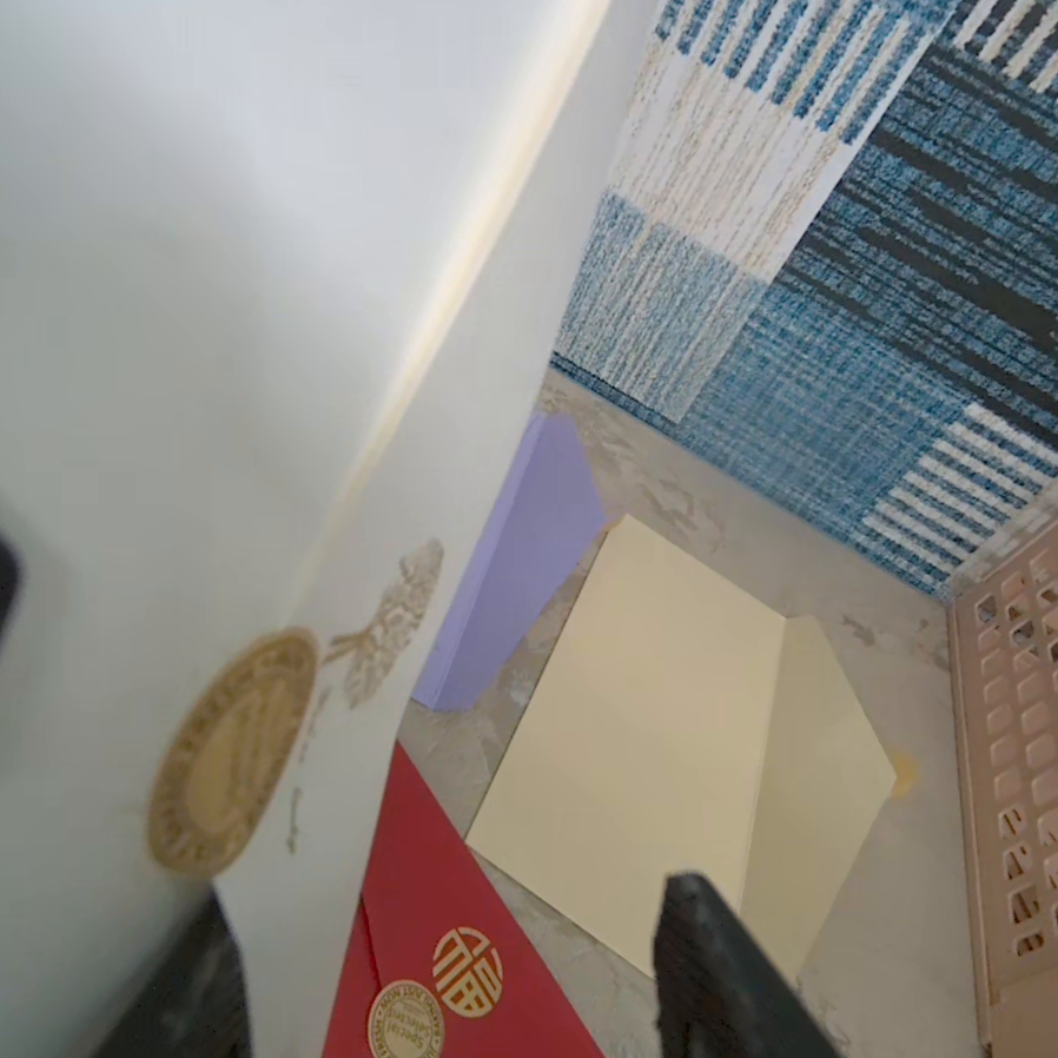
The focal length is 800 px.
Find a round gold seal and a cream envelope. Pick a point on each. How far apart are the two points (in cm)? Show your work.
Round gold seal: pixel (401, 1017), depth ≈ 25.4 cm
Cream envelope: pixel (692, 752), depth ≈ 37.2 cm
Difference in the image plane ≈ 13.4 cm
Depth difference = 37.2 − 25.4 = 11.8 cm
Total distance = √(difference in the image plane² + depth difference²) = √(13.4² + 11.8²) = 17.9 cm
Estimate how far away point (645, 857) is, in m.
0.326
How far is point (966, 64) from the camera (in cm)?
41.9
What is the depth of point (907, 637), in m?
0.495
